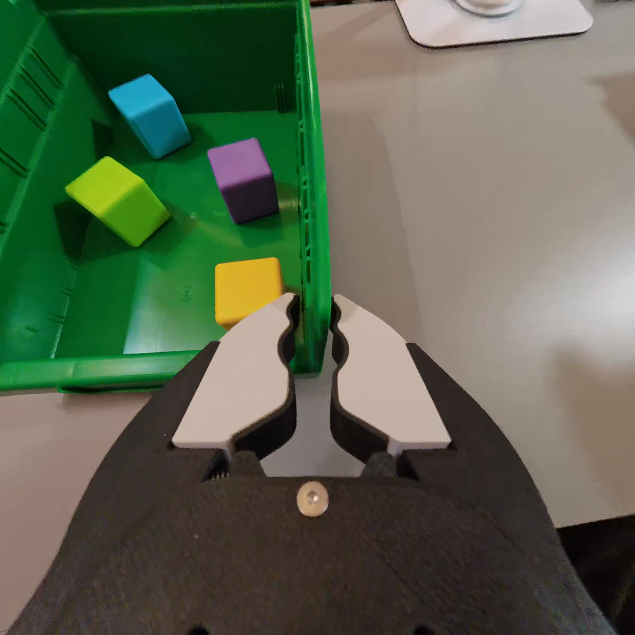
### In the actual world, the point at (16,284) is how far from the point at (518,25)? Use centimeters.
approx 57 centimeters

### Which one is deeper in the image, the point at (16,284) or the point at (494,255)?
My answer is the point at (494,255).

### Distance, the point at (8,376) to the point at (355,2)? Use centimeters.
About 55 centimeters apart.

